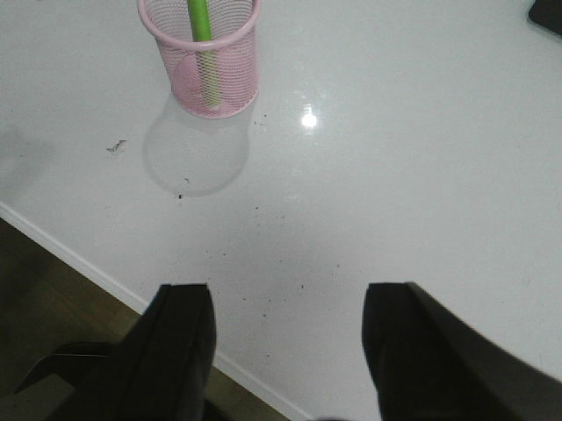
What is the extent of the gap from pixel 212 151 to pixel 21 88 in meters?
0.188

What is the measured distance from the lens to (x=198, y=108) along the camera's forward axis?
1.252 ft

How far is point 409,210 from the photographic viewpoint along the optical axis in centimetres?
36.3

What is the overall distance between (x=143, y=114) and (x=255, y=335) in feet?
0.719

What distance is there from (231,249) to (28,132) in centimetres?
21.1

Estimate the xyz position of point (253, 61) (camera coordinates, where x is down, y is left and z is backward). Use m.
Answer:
(-0.115, 0.021, -0.361)

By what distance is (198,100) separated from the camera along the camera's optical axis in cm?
36.9

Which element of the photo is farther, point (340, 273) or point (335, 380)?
point (340, 273)

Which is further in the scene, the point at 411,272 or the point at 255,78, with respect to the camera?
the point at 255,78

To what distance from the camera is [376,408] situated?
0.997 ft

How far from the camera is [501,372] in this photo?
0.243 ft

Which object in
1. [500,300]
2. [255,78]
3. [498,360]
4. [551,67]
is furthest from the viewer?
[551,67]

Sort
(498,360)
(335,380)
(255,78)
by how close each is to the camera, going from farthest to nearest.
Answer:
(255,78) > (335,380) > (498,360)

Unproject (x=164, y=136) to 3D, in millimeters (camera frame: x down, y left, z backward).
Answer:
(-57, 101, -385)

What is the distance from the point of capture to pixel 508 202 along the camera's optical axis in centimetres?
36.8

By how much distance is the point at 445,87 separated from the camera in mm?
412

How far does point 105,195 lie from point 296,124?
176 millimetres

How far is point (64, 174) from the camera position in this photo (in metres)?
0.370

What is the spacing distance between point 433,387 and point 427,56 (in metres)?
0.402

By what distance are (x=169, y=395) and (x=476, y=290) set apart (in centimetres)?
31.8

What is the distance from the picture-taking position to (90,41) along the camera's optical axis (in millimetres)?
423

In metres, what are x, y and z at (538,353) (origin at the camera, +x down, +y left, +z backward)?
(0.114, -0.193, -0.323)

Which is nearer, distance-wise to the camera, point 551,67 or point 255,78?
point 255,78
